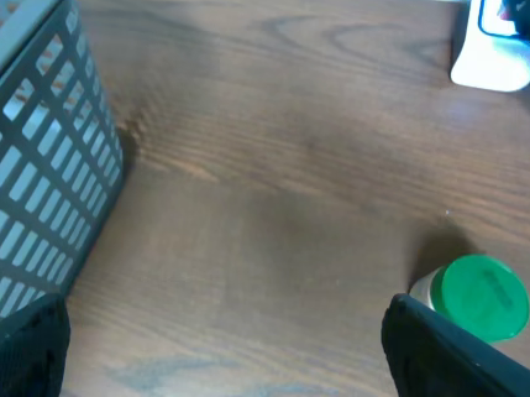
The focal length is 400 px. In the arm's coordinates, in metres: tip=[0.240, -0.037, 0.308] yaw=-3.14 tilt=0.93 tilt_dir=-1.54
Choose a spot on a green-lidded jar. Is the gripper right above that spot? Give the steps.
Green-lidded jar: at (473, 291)
Where the gripper would land: (234, 365)
Gap right in the picture: about 0.193 m
Gap up in the picture: about 0.051 m
Picture right, in the arm's axes = (cos(yaw), sin(yaw)) = (cos(-3.14), sin(-3.14)) = (-1.000, -0.002)
Picture up, in the arm's axes = (-sin(yaw), cos(yaw)) = (0.002, -1.000)
Move = gap right * picture right + gap up * picture up = 0.193 * (-1.000, -0.002) + 0.051 * (0.002, -1.000) = (-0.193, -0.051) m
New position = tip + move = (0.240, -0.037) + (-0.193, -0.051) = (0.047, -0.088) m
Length of the move = sqrt((-0.193)^2 + (-0.051)^2) = 0.200 m
Lined up (within 0.02 m)? 0.200 >= 0.02, so no
